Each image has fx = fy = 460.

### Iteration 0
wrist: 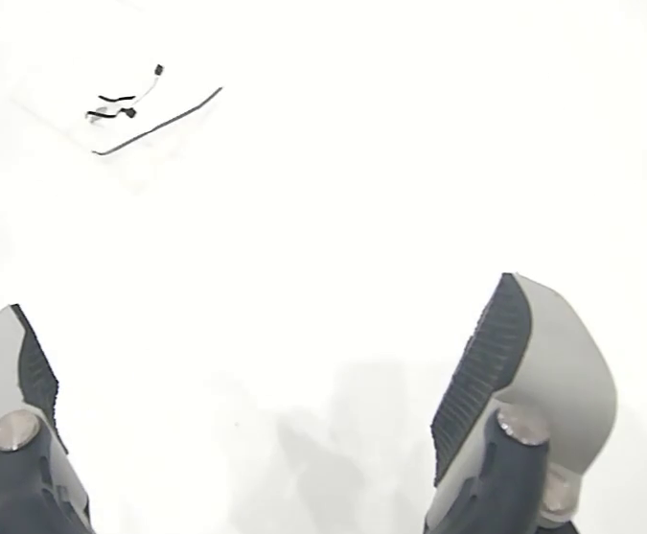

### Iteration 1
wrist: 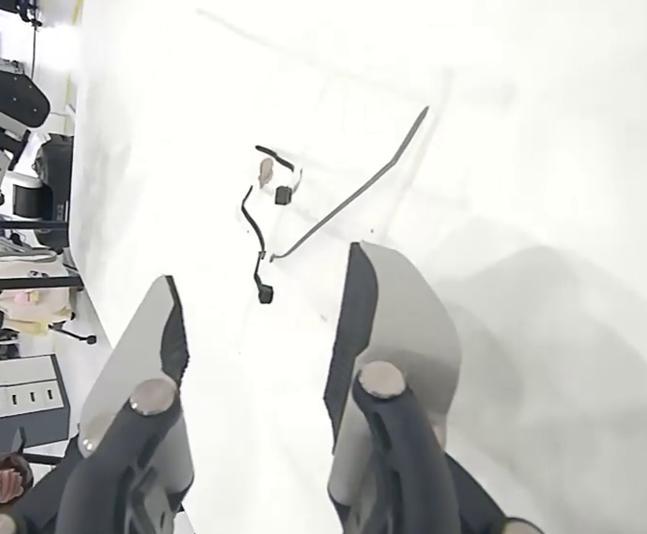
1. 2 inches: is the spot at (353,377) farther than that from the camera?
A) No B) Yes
B
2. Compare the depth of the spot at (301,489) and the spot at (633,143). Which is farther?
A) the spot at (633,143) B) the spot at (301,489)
B
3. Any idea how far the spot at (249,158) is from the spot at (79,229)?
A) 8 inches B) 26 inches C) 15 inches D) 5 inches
C
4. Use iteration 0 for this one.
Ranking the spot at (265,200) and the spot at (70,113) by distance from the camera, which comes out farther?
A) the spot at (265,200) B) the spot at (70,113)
B
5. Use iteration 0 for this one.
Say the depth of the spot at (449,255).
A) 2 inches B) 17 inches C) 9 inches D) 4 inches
C
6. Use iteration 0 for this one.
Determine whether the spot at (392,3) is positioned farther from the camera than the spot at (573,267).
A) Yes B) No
A
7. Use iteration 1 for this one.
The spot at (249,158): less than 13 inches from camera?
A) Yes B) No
A
